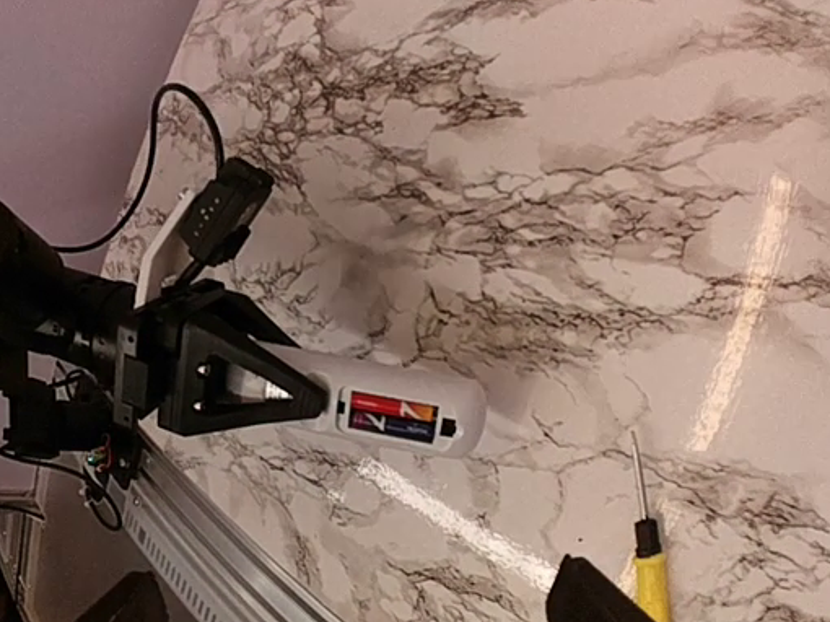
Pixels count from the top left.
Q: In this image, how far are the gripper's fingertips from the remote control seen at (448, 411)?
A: 19.4 centimetres
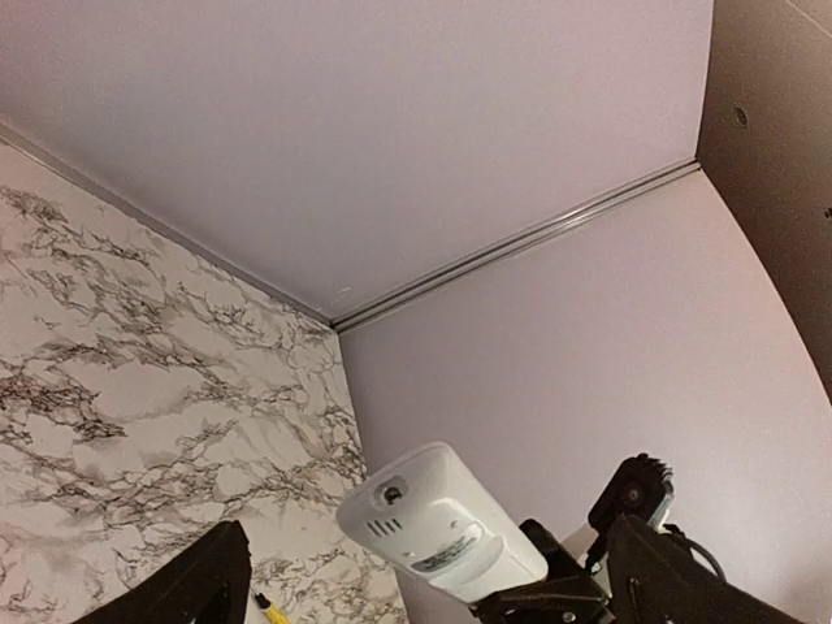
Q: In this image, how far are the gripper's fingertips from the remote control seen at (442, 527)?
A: 4.1 centimetres
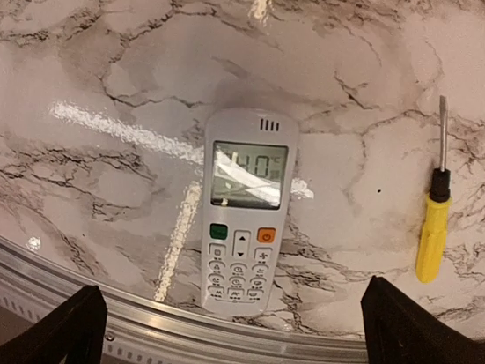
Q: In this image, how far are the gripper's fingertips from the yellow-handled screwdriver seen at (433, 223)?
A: 15.2 centimetres
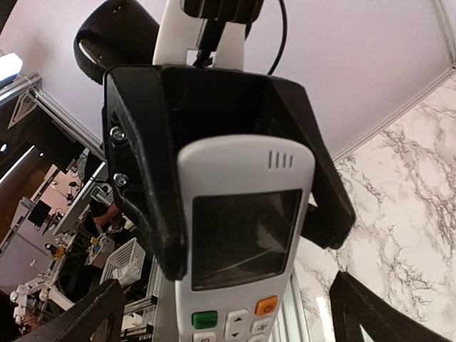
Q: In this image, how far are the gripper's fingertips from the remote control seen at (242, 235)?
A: 3.7 centimetres
